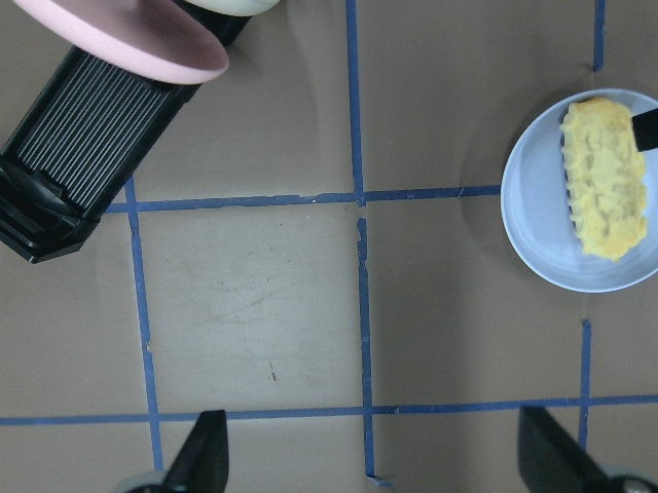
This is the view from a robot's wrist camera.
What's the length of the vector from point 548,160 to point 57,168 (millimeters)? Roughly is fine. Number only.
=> 501
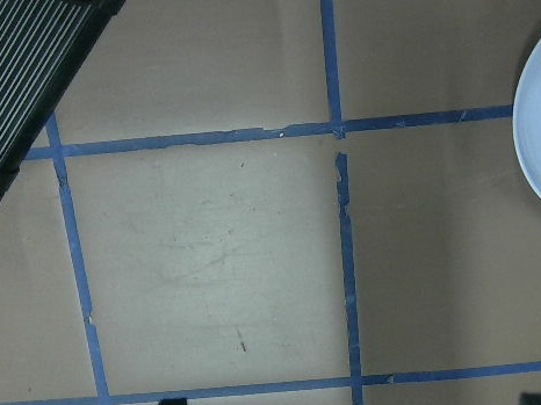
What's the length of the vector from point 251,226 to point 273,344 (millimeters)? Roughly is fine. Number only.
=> 115
